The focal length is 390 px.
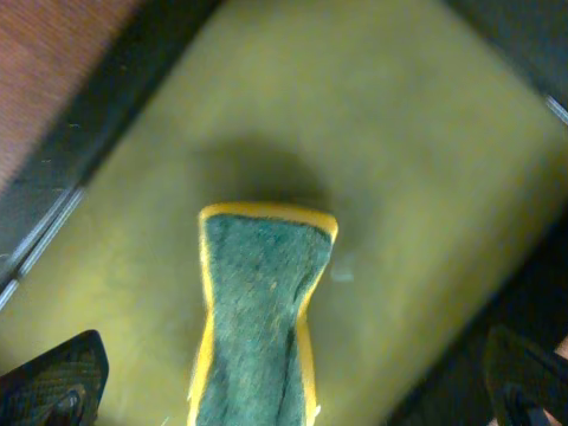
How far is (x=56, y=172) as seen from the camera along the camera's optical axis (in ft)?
0.50

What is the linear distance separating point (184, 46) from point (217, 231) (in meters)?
0.08

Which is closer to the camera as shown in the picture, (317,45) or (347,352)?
(317,45)

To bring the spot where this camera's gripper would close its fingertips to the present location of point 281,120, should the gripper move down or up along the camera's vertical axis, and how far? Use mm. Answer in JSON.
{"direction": "up", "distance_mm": 73}

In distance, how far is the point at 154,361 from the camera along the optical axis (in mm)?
174

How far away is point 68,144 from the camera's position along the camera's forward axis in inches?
5.49

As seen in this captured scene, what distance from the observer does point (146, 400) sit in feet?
0.58

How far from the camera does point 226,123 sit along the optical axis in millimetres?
160

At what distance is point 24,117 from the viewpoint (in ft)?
0.53

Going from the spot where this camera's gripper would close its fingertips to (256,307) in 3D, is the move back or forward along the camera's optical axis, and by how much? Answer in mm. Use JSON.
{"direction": "forward", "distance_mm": 50}

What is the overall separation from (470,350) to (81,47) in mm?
209

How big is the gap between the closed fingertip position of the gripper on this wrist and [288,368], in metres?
0.06

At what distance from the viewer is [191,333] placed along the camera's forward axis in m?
0.17

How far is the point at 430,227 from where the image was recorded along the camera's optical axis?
0.559 ft

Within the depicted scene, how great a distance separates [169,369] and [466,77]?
0.603 feet

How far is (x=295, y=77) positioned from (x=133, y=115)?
2.65 inches

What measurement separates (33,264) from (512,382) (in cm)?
17.8

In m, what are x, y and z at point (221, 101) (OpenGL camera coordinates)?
(-0.025, 0.046, -0.159)

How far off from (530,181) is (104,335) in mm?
203

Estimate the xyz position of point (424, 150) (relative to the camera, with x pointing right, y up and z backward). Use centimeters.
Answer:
(6.1, 2.7, -16.5)

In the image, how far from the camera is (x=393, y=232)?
0.559 ft

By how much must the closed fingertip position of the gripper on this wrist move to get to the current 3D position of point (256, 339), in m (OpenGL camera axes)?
(-0.013, -0.014, -0.052)

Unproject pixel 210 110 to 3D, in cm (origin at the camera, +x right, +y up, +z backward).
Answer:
(-3.0, 4.2, -15.9)

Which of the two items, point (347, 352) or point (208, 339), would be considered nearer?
point (208, 339)
